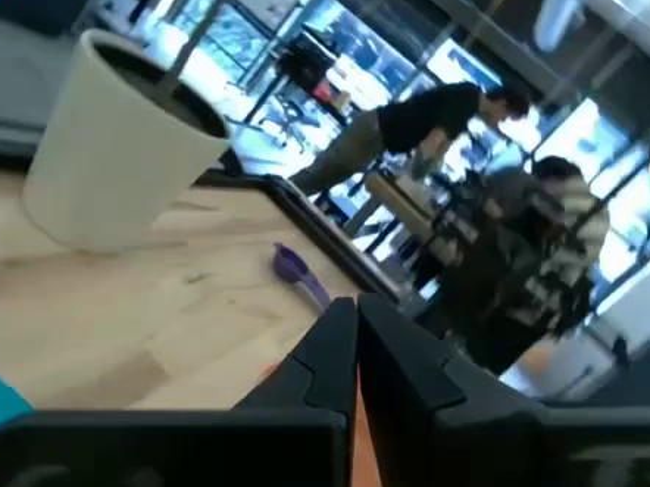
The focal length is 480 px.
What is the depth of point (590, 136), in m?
3.82
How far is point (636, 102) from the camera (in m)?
3.72
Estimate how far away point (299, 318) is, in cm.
58.4
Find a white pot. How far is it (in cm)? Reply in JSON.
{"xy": [124, 140], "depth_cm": 33.5}
